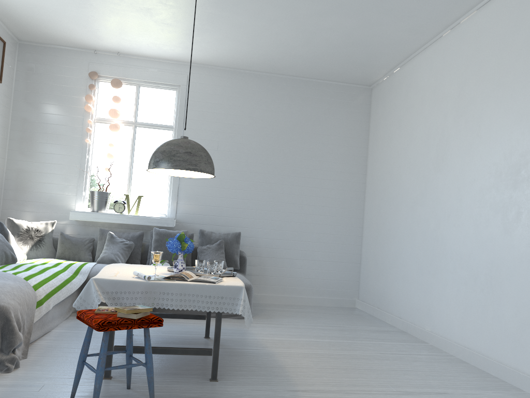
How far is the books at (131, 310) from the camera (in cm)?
285.3
